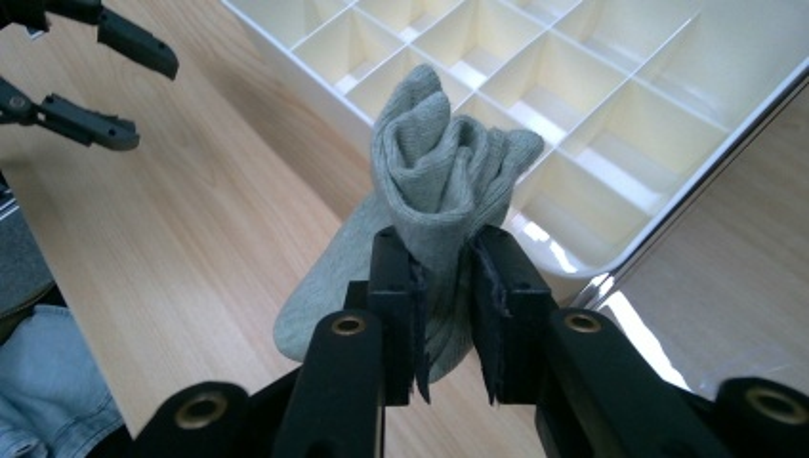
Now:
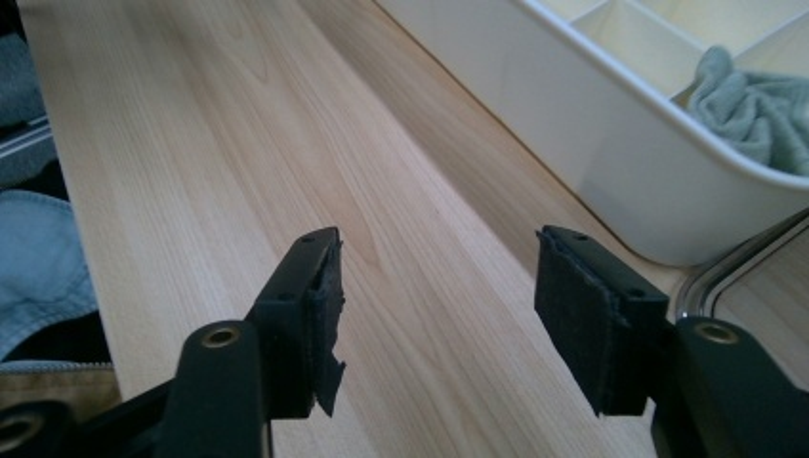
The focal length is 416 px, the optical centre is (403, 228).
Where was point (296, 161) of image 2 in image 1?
[251, 256]
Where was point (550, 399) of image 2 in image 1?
[466, 422]
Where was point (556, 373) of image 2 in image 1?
[468, 401]
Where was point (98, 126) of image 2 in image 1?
[83, 250]
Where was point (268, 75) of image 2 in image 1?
[215, 179]
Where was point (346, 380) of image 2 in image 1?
hidden
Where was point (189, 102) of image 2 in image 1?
[155, 214]
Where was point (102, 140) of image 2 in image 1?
[89, 261]
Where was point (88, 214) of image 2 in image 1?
[93, 330]
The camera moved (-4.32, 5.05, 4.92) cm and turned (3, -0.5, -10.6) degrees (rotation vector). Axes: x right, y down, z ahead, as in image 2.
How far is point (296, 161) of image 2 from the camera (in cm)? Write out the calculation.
In image 1: (251, 256)
Lens distortion: small
Without the rotation = (251, 256) rotated by (-3, 0.5, 10.6) degrees = (250, 250)
Parallax in y = 250 - 161 = 89 px
Pixels from centre = 250 - 228 = 22 px
Depth = (focal length * move down - pixels from centre * move ahead) / parallax = (416 * 5.05 - 22 * 4.92) / 89 = (2100.8 - 108.24) / 89 = 1992.56 / 89 = 22.4 cm
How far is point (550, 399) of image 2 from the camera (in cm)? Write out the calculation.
In image 1: (466, 422)
Lens distortion: small
Without the rotation = (466, 422) rotated by (-3, 0.5, 10.6) degrees = (432, 458)
Parallax in x = 432 - 550 = -118 px
Pixels from centre = 432 - 403 = 29 px
Depth = (focal length * move right - pixels from centre * move ahead) / parallax = (416 * (-4.32) - 29 * 4.92) / (-118) = (-1797.12 - 142.68) / (-118) = -1939.8 / (-118) = 16.4 cm
